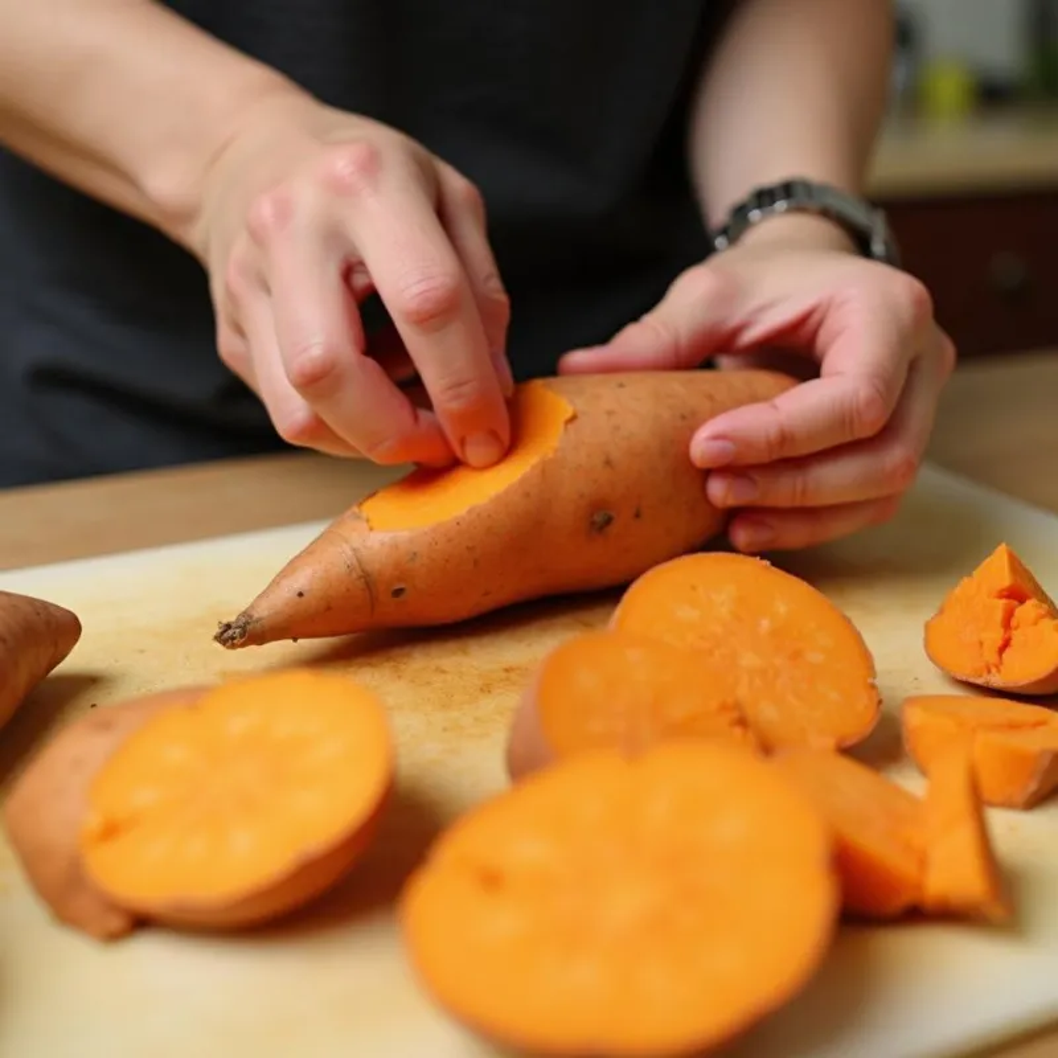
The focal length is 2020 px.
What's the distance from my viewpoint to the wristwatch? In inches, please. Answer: 28.6
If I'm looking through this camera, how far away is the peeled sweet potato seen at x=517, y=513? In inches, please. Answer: 23.4
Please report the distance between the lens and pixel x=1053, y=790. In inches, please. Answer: 20.1
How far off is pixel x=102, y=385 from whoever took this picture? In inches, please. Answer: 30.3
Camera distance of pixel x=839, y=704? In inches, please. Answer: 20.4
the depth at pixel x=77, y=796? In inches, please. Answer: 18.5
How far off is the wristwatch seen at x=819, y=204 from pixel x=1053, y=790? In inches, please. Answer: 11.2
